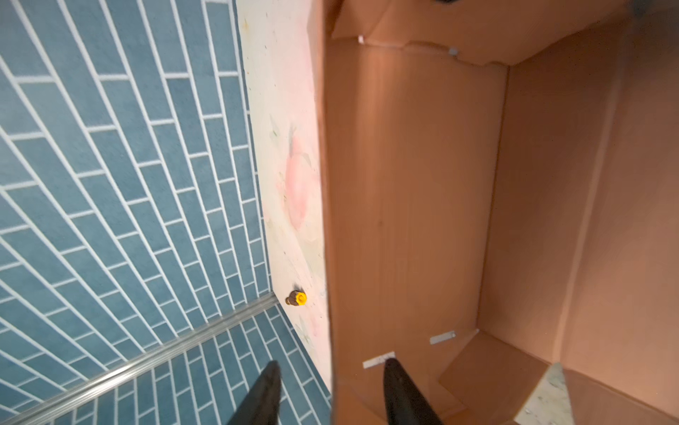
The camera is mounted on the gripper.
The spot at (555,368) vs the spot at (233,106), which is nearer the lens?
the spot at (555,368)
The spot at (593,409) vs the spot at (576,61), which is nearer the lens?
the spot at (576,61)
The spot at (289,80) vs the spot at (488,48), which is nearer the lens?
the spot at (488,48)
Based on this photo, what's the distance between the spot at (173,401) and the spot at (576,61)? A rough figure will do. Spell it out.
eight hundred sixty-four millimetres
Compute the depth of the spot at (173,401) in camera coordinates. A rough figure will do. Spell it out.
six hundred fourteen millimetres
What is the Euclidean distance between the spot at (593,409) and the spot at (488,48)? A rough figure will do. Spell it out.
one hundred eighty-six millimetres
